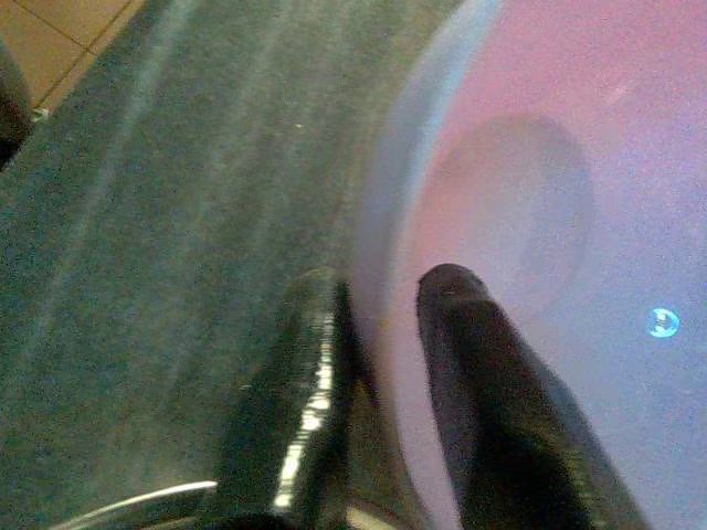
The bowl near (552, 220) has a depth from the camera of 141 mm.
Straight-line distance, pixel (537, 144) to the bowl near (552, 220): 25 mm.
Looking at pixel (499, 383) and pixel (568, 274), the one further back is pixel (568, 274).
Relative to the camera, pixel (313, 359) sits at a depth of 68 mm.
